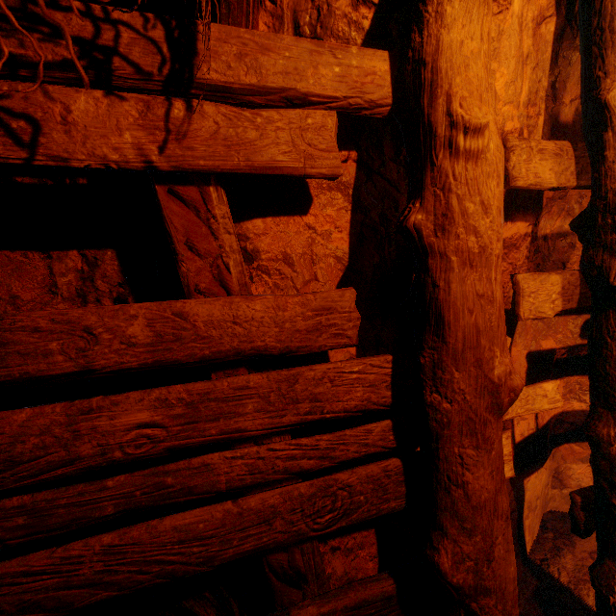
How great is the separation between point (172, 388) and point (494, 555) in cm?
140

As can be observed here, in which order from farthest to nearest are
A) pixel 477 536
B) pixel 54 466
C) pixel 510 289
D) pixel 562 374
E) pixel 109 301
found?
1. pixel 562 374
2. pixel 510 289
3. pixel 109 301
4. pixel 477 536
5. pixel 54 466

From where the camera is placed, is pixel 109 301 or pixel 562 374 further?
pixel 562 374

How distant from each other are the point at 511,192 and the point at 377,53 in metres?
1.21

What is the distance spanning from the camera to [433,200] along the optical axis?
3.73 ft

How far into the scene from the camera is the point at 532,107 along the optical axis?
5.89 feet

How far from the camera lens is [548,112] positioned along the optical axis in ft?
6.28

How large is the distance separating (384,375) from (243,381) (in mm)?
610

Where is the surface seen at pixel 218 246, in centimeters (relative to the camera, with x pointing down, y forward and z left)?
(-24, 121, 35)

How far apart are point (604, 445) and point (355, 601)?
58.7 inches

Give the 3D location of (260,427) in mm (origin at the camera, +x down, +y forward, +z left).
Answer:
(470, 1208, 187)

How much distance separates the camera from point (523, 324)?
2328 mm

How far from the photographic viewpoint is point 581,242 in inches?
68.3

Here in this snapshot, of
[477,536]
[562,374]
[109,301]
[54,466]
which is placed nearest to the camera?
[54,466]

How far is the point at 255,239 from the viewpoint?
1.42m

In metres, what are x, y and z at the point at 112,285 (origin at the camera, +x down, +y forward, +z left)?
(-0.11, 1.44, 0.92)

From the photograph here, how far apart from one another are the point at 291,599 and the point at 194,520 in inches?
24.6

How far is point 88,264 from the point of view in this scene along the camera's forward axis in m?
1.41

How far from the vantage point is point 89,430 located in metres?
1.04

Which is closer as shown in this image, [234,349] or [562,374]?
[234,349]

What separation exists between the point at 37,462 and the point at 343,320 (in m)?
1.15

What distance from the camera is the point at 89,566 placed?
105 cm

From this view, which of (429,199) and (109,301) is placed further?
(109,301)
